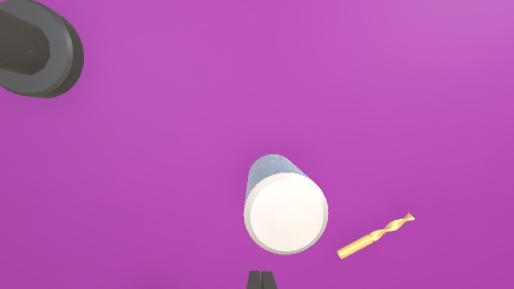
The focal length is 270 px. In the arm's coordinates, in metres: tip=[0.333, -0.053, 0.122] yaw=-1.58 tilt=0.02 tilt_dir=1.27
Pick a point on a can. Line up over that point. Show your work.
Can: pixel (283, 207)
Spot straight below the gripper: (257, 206)
Error right in the picture ≈ 0.013 m
Error up in the picture ≈ 0.038 m
Picture right, in the arm's axes = (cos(yaw), sin(yaw)) = (cos(-1.58), sin(-1.58)) = (-0.009, -1.000)
Picture up, in the arm's axes = (-sin(yaw), cos(yaw)) = (1.000, -0.009)
Move = error right · picture right + error up · picture up = 0.013 · (-0.009, -1.000) + 0.038 · (1.000, -0.009) = (0.038, -0.013) m
Goal = tip + move = (0.333, -0.053) + (0.038, -0.013) = (0.371, -0.066) m
Length of the move = √(0.038² + (-0.013)²) = 0.040 m
Already lined up (within 0.02 m)? 0.040 ≥ 0.02, so no
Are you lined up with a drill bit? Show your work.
Drill bit: pixel (372, 237)
Spot straight below the gripper: (257, 206)
Error right in the picture ≈ 0.129 m
Error up in the picture ≈ -0.029 m
Picture right, in the arm's axes = (cos(yaw), sin(yaw)) = (cos(-1.58), sin(-1.58)) = (-0.009, -1.000)
Picture up, in the arm's axes = (-sin(yaw), cos(yaw)) = (1.000, -0.009)
Move = error right · picture right + error up · picture up = 0.129 · (-0.009, -1.000) + (-0.029) · (1.000, -0.009) = (-0.030, -0.129) m
Goal = tip + move = (0.333, -0.053) + (-0.030, -0.129) = (0.303, -0.182) m
Length of the move = √((-0.030)² + (-0.129)²) = 0.132 m
Lined up (within 0.02 m)? 0.132 ≥ 0.02, so no
